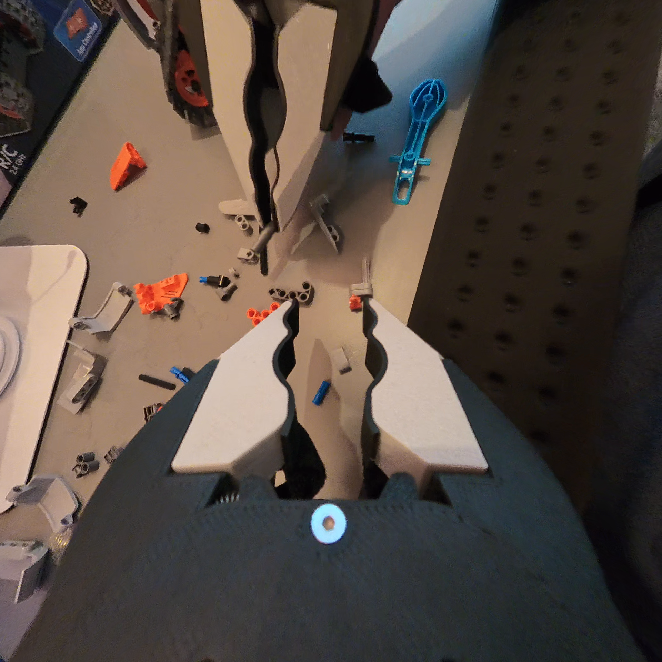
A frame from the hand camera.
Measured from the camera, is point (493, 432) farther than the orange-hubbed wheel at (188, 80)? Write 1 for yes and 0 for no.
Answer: 0
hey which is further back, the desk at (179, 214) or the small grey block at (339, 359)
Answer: the desk
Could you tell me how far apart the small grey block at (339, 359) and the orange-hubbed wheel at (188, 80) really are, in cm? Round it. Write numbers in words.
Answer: twenty-six centimetres
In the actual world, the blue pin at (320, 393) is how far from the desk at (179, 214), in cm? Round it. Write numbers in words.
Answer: twenty centimetres
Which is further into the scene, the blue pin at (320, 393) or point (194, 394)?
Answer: the blue pin at (320, 393)
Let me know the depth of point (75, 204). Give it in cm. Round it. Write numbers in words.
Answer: twenty-seven centimetres
